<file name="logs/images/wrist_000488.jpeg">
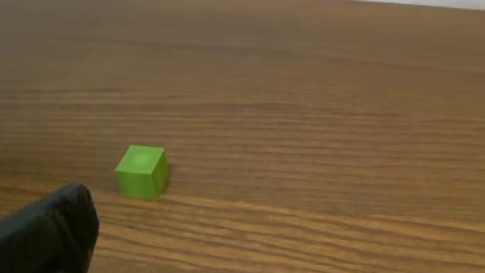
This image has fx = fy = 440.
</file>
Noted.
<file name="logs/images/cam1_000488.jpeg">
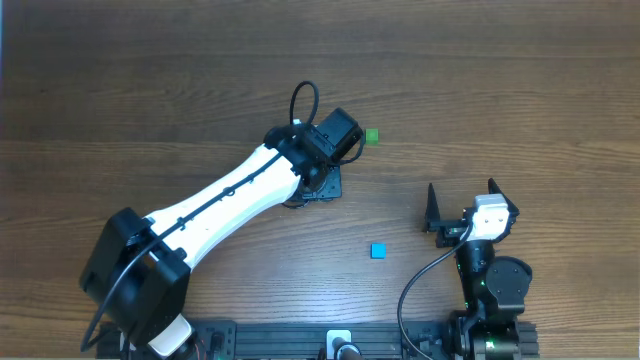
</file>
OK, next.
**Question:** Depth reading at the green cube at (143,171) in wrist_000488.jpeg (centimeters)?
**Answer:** The green cube at (143,171) in wrist_000488.jpeg lies at roughly 30.1 centimeters from the camera.

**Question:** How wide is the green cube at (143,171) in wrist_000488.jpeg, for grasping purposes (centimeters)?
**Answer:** Side to side, the width of the green cube at (143,171) in wrist_000488.jpeg is about 3.5 centimeters.

